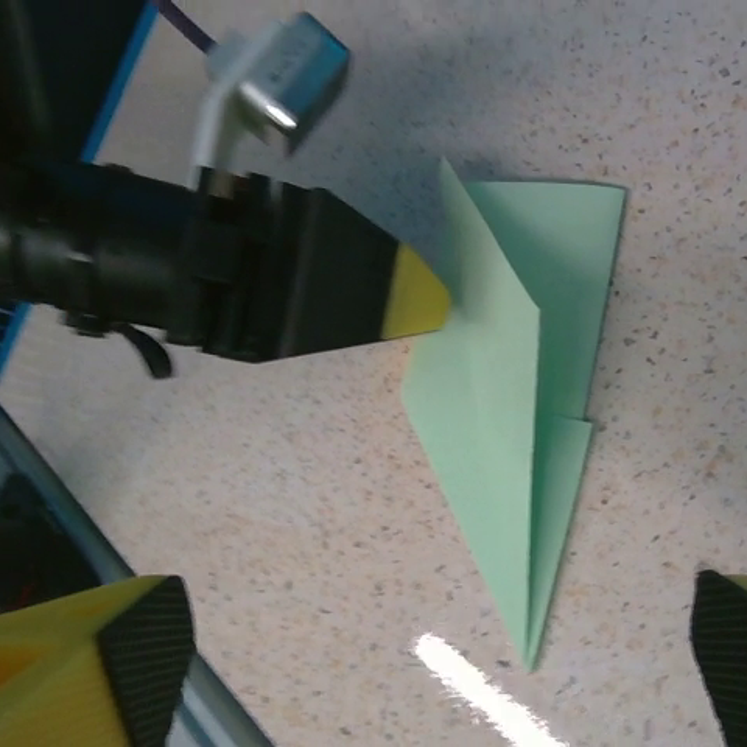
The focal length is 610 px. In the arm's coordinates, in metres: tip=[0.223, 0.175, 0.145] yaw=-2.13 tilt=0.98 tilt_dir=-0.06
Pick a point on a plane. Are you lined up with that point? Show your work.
Plane: at (503, 391)
Where the gripper would land if lowered straight down: (685, 604)
Gap right in the image ≈ -0.060 m
Gap up in the image ≈ 0.084 m
Image right, in the arm's axes = (cos(yaw), sin(yaw)) = (cos(-2.13), sin(-2.13)) = (-0.531, -0.848)
Image up, in the arm's axes = (-sin(yaw), cos(yaw)) = (0.848, -0.531)
Move = gap right × image right + gap up × image up = -0.060 × (-0.531, -0.848) + 0.084 × (0.848, -0.531) = (0.103, 0.006) m
Target = tip + move = (0.223, 0.175) + (0.103, 0.006) = (0.326, 0.181) m
Length of the move = √(0.103² + 0.006²) = 0.103 m
Lined up (within 0.02 m)? 0.103 ≥ 0.02, so no
